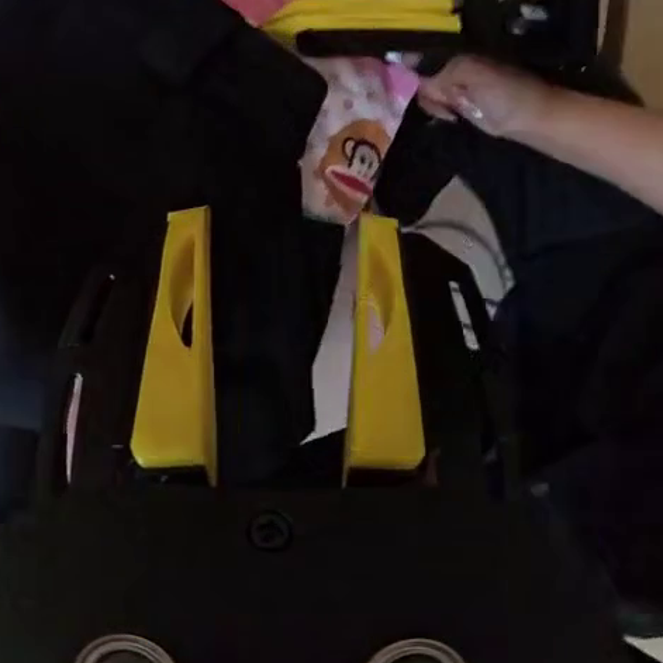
- the spot at (432, 544) distance from lens: 55 mm
- depth order the spot at (372, 435) vs the spot at (147, 534) - farther: the spot at (372, 435)
- the spot at (242, 563) distance from lens: 51 mm
- depth reading for the spot at (97, 510): 52 mm
- distance from camera to the spot at (404, 507): 59 mm
- viewer distance to the spot at (189, 527): 53 mm
